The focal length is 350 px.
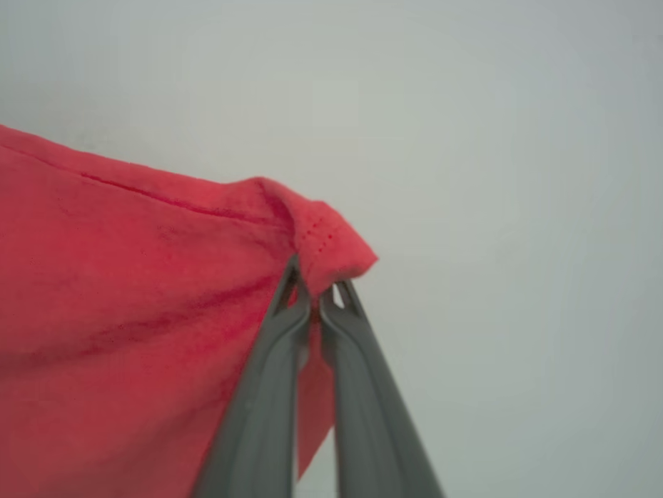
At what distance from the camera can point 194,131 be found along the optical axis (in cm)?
16.3

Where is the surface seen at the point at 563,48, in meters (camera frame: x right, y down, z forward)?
(0.131, -0.113, 0.200)

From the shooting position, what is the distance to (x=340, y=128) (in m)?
0.175

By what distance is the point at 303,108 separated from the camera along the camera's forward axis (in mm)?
173

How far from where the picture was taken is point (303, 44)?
175 millimetres

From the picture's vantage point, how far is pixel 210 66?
6.66 inches

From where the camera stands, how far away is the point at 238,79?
0.170m

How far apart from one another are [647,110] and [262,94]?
22.1 cm

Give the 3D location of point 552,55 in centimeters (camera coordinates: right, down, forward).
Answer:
(12.4, -10.9, 19.9)

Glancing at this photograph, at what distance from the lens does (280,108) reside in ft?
0.561

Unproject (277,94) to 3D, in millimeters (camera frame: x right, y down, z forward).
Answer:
(-27, -77, 172)

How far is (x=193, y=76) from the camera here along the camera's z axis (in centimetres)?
16.7

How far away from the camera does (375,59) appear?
0.584ft

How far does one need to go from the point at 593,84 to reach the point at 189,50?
223 mm
